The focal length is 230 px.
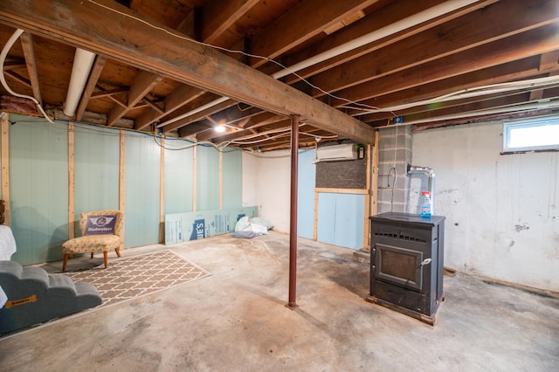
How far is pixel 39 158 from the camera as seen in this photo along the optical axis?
3350mm

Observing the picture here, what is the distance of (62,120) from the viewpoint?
3.51 meters

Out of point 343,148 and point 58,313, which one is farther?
point 343,148

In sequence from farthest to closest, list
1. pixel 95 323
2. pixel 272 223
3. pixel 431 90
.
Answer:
pixel 272 223, pixel 431 90, pixel 95 323

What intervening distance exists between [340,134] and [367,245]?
82.7 inches

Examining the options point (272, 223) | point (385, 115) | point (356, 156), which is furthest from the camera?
point (272, 223)

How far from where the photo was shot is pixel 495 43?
1.76m

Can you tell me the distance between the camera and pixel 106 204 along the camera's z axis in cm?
396

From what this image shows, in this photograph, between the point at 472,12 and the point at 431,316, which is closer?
the point at 472,12

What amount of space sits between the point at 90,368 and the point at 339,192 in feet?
13.4

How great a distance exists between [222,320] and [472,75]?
3301 mm

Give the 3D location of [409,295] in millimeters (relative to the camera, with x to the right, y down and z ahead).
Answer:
(1248, 1055, 2191)

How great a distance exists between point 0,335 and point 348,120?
4.04 m

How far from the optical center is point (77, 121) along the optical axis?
3.64 metres

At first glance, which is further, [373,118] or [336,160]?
[336,160]

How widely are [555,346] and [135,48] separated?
12.0 feet

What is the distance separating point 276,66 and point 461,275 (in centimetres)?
362

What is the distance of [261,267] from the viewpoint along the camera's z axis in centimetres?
334

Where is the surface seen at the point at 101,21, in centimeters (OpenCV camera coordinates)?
(-95, -88, 122)

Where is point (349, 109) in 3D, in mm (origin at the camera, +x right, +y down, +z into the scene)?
(983, -1068, 3184)

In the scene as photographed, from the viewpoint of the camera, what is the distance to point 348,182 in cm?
443

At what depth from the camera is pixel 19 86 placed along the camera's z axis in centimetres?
279

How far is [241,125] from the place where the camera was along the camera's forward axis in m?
3.77
